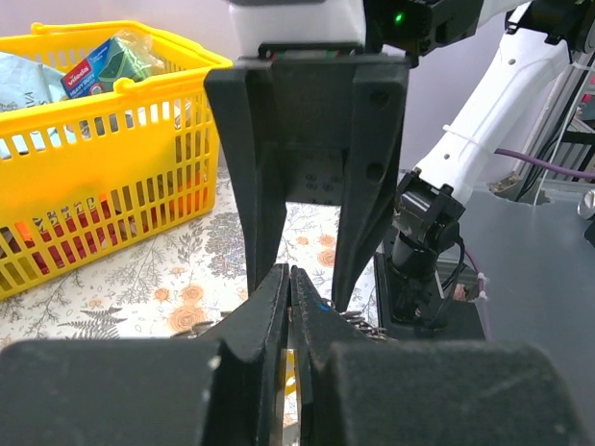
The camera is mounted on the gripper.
Need the camera-distance difference: point <565, 209> minus point <72, 93>. Answer in a sentence. The additional distance from the camera to point <565, 209>, beyond point <72, 93>, is 14.3 centimeters.
What's the camera depth reading for point <266, 38>? Answer in a sentence. Seen from the camera, point <266, 38> lies at a depth of 17.0 centimeters.
What distance is point <99, 54> from the camera at? Answer in a sentence. From the viewpoint of this photo, point <99, 54> is 55.6 centimeters away.
I'm trying to tell which is farther from the camera, point <444, 401> or point <520, 86>. Answer in a sentence. Between point <444, 401> and point <520, 86>, the object deeper in the scene is point <520, 86>.
depth of point <423, 194>
Answer in a sentence. The camera sees point <423, 194> at a depth of 44.8 centimeters.
